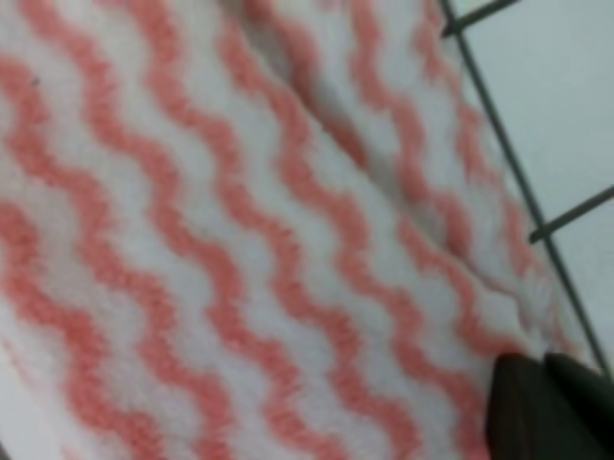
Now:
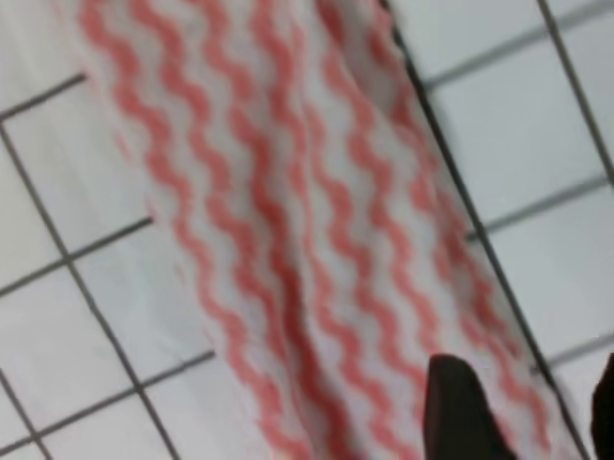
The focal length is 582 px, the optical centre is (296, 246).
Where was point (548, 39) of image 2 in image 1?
out of view
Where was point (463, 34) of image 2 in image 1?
out of view
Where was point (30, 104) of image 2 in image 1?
out of view
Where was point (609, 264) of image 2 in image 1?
[572, 126]
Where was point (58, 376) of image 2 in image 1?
out of view
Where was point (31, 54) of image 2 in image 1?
out of view
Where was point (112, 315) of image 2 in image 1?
out of view
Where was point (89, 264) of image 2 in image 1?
out of view
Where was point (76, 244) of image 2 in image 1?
out of view
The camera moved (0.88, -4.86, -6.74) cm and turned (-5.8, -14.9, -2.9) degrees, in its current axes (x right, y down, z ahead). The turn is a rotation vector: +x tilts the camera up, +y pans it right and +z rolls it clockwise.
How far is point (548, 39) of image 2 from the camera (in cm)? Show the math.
Match in image 1: out of view, so can't triangulate
Estimated depth ~ 18.6 cm
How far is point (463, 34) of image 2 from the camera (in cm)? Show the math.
Match in image 1: out of view, so can't triangulate
Estimated depth ~ 18.7 cm
